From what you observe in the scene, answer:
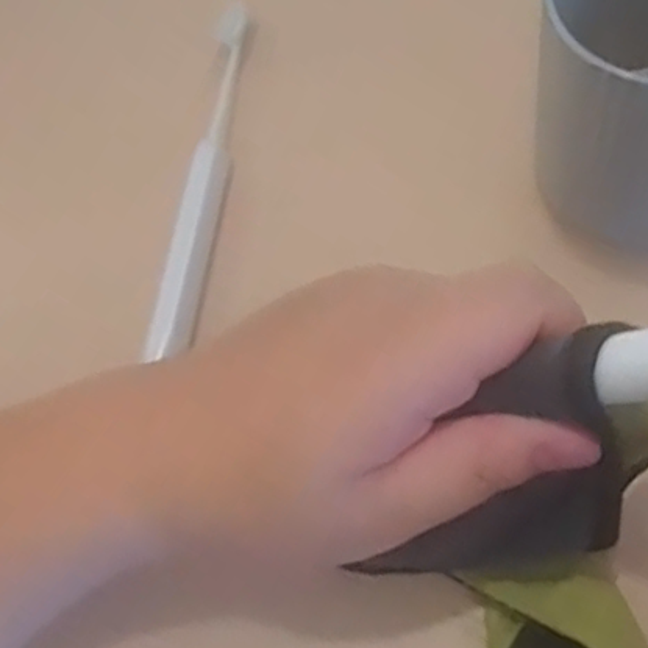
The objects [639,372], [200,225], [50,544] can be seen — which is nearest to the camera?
[639,372]

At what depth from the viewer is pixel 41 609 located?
0.950ft

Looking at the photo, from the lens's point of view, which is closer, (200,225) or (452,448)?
(452,448)

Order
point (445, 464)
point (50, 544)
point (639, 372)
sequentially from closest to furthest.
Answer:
1. point (639, 372)
2. point (445, 464)
3. point (50, 544)

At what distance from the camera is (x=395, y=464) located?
221 millimetres

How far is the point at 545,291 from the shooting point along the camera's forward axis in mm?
216

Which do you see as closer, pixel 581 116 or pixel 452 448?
pixel 452 448

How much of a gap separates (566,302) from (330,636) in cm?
14.8

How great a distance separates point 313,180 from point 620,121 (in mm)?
235

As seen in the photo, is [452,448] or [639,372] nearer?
[639,372]

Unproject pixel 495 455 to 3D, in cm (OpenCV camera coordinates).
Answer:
(4.2, 3.2, 21.7)

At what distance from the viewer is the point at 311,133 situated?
0.484 meters

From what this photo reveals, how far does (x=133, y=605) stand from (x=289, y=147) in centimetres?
26.8

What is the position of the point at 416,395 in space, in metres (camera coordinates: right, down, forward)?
(0.022, 0.017, 0.213)

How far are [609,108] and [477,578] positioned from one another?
156 millimetres

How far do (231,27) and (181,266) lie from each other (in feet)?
0.369

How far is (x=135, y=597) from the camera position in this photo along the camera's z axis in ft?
0.948

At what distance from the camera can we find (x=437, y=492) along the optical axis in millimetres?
220

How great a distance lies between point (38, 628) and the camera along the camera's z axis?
29.3 cm

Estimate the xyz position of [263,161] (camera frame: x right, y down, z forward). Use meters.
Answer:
(-0.032, -0.088, 0.483)

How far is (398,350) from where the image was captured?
0.212 metres

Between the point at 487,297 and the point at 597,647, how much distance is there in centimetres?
11.5

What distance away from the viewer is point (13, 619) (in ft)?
0.941
